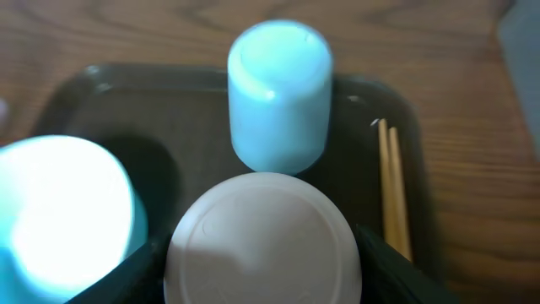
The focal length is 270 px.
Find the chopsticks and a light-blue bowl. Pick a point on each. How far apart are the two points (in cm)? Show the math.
Chopsticks: pixel (394, 190), depth ≈ 18.9 cm
Light-blue bowl: pixel (58, 210), depth ≈ 19.4 cm
Gap in the image plane ≈ 23.8 cm
Depth gap = 19.4 - 18.9 = 0.5 cm
Distance = √(gap in the image plane² + depth gap²) = √(23.8² + 0.5²) = 23.8 cm
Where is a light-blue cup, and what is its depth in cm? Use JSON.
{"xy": [278, 89], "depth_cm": 13.9}
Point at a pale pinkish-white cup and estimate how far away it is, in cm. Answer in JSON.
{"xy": [263, 236], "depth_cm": 7.6}
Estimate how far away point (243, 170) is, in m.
0.209
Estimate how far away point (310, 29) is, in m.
0.276
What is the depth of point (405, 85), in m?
0.240
